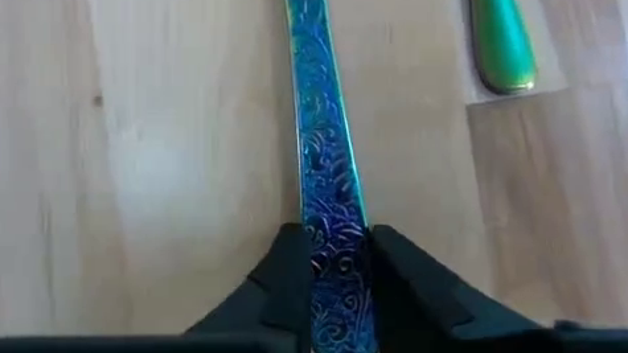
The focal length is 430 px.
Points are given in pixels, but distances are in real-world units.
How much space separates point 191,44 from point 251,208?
35 millimetres

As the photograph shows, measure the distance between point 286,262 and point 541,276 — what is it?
0.182 feet

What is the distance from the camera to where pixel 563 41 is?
0.089 m

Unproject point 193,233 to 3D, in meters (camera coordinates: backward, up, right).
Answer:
(-0.088, -0.012, -0.025)

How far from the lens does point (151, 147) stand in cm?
8.7

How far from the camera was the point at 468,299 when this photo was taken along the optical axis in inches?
2.65

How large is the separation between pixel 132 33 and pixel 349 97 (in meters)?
0.046

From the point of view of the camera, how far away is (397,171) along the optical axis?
0.090 metres

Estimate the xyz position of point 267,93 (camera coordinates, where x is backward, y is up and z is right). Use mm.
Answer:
(-87, 17, -9)

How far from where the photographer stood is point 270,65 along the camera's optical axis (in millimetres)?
87

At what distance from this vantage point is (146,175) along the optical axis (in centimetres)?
8.7

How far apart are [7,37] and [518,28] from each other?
0.106m

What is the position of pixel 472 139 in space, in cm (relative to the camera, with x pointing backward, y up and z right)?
(-9.0, 0.8, 3.3)

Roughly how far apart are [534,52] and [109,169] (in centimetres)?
9.1

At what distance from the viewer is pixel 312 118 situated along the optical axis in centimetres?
8.6

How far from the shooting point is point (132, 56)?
0.087 m

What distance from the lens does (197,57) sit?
0.086 meters
